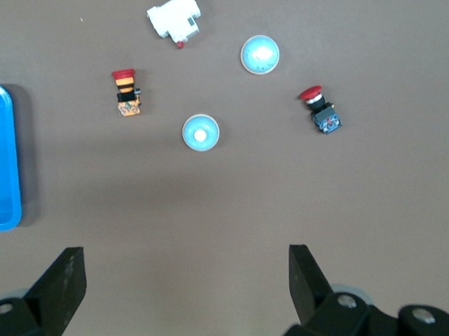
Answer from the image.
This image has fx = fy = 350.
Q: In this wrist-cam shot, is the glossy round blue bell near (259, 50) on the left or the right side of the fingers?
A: Right
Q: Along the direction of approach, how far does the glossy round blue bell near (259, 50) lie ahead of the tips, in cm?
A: 40.5cm
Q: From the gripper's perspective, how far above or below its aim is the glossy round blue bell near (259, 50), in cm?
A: Up: 13.4cm
